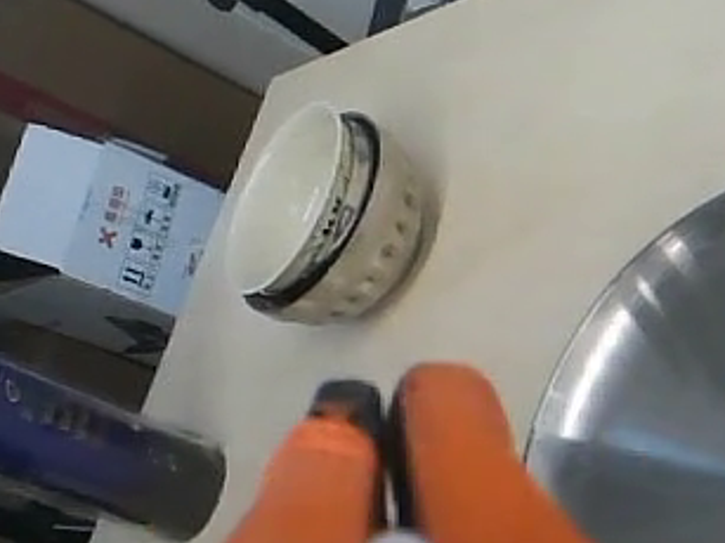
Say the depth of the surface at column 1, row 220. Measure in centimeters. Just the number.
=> 153.3
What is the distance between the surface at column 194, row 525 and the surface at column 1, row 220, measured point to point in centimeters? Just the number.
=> 86.8
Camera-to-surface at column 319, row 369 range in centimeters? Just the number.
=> 75.7
